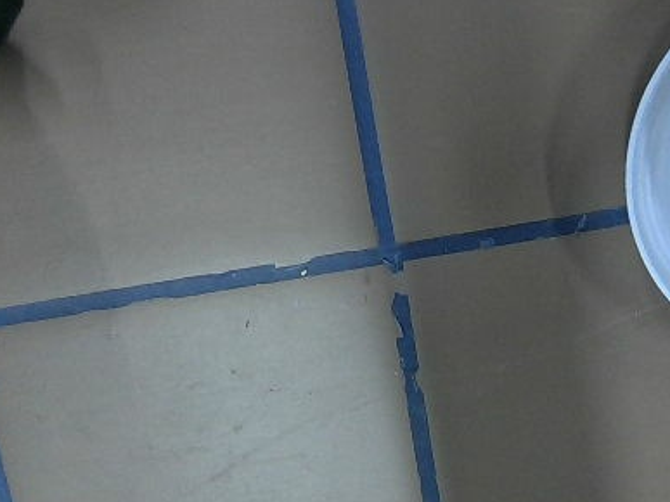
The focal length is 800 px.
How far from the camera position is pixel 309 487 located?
454mm

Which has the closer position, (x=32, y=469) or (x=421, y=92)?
(x=421, y=92)

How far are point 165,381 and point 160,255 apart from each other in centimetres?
7.1

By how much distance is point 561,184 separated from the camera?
425 millimetres

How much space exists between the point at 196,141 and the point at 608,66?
0.219m

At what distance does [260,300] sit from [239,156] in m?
0.078

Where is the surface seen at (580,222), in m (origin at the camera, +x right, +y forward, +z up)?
(0.133, 0.427, 0.016)

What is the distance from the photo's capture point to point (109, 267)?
44.4 cm

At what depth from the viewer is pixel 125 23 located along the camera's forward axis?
427 mm

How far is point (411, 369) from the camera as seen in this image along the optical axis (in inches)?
17.39

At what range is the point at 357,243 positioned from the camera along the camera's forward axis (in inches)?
17.11

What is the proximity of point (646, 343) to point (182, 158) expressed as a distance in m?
0.272

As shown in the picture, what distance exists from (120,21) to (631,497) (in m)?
0.381

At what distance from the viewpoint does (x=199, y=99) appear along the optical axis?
1.409ft

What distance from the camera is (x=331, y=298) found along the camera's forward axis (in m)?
0.439

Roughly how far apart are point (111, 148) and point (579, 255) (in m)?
0.255

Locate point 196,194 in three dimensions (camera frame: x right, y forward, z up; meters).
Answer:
(-0.073, 0.436, 0.030)

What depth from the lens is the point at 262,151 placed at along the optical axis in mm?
431

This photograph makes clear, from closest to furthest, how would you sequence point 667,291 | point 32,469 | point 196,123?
point 667,291 → point 196,123 → point 32,469

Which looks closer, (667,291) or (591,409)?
(667,291)

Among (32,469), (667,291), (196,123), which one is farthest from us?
(32,469)

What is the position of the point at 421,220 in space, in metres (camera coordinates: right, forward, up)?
(0.047, 0.431, 0.016)
